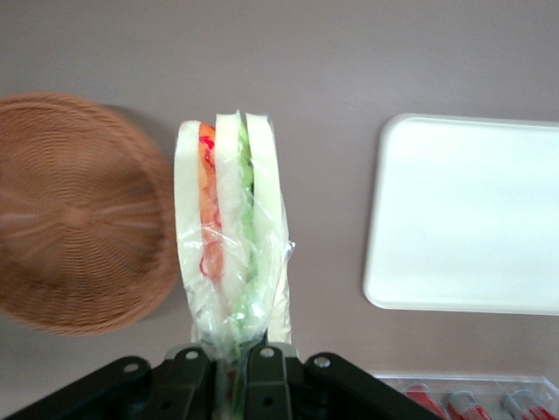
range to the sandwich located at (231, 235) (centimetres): 13.7
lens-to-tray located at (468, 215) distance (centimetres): 46.4
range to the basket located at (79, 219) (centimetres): 43.6
